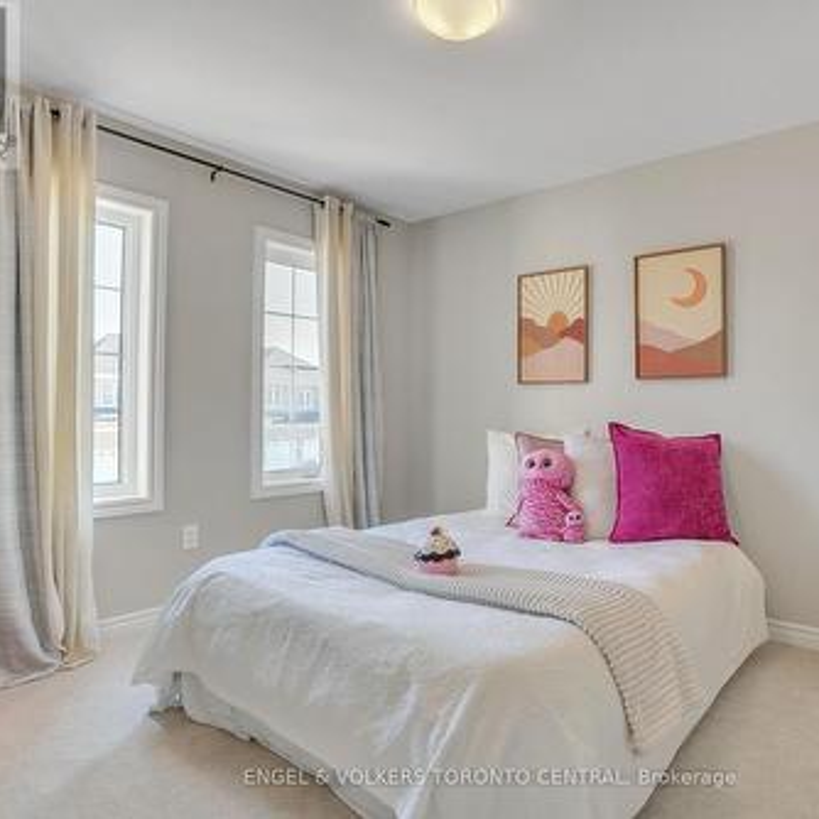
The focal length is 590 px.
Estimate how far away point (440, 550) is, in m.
1.929
